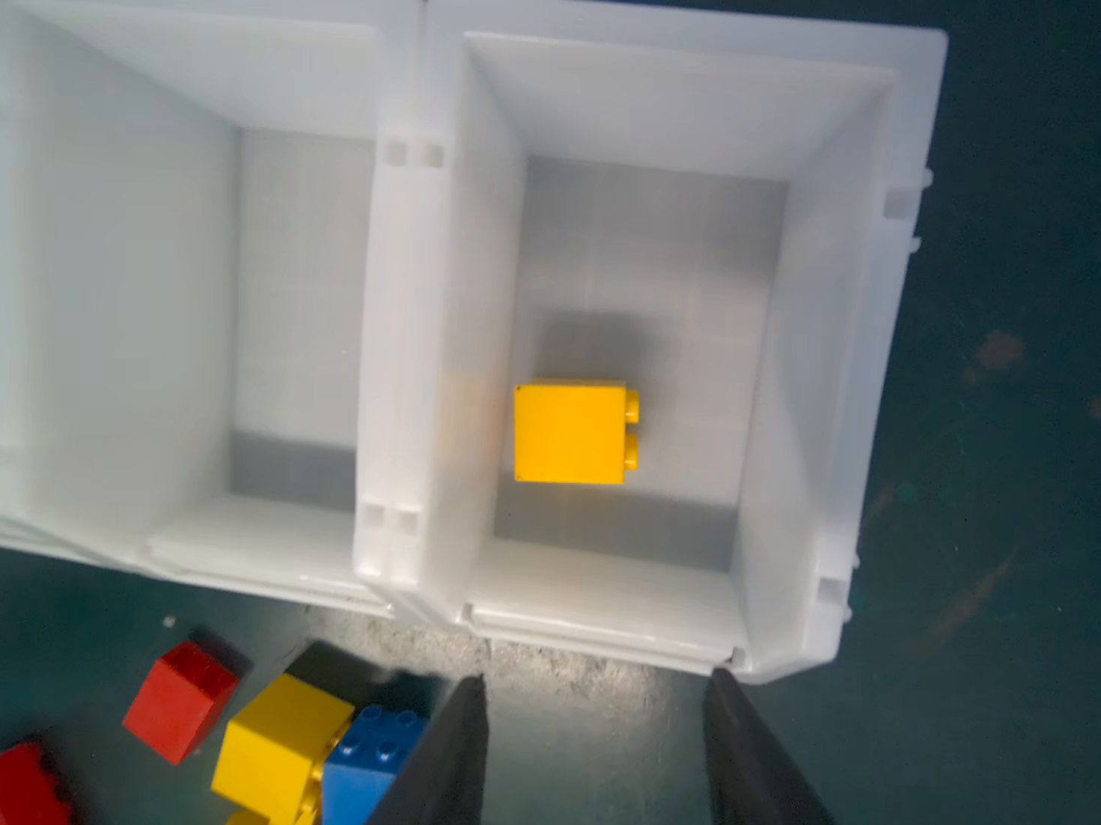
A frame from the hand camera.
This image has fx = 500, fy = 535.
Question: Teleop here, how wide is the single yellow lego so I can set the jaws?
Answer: 4.2 cm

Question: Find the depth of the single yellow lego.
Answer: 17.3 cm

